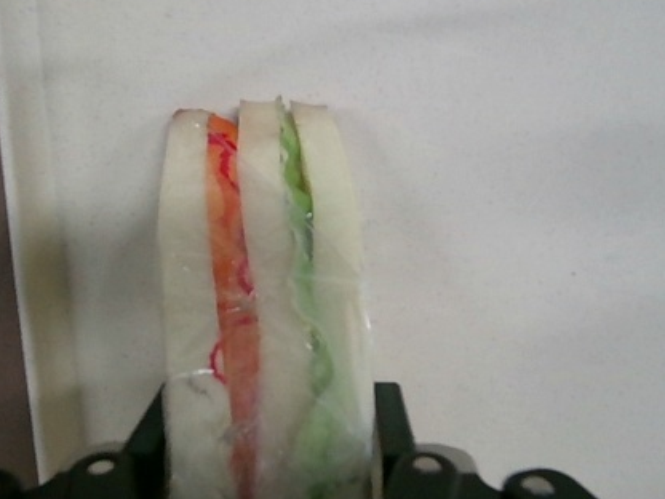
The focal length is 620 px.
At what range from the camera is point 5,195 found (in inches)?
7.40

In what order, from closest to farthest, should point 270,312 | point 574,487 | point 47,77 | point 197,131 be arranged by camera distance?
point 574,487
point 270,312
point 197,131
point 47,77

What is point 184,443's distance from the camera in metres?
0.12

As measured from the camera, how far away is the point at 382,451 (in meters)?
0.13

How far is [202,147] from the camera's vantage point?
15.4cm

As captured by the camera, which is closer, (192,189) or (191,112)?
(192,189)

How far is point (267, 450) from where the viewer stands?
4.90 inches

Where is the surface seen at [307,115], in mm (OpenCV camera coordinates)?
(-7, -38, 173)

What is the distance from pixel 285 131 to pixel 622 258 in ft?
0.42

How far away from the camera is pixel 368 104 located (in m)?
0.19

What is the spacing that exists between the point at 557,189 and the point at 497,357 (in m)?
0.06

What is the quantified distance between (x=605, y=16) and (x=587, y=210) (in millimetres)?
64

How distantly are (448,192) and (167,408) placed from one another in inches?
4.49

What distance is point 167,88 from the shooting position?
186 mm

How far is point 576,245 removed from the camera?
8.28 inches

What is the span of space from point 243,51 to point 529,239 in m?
0.11

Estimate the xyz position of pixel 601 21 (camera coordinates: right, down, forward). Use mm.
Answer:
(88, -75, 199)

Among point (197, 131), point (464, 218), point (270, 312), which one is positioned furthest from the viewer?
point (464, 218)

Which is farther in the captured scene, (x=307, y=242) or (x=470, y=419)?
(x=470, y=419)

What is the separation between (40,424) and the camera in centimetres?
19.1

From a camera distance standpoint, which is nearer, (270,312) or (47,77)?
(270,312)

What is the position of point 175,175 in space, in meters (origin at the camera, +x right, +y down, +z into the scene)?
(-0.038, -0.018, 0.148)

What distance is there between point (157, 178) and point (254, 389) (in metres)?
0.09
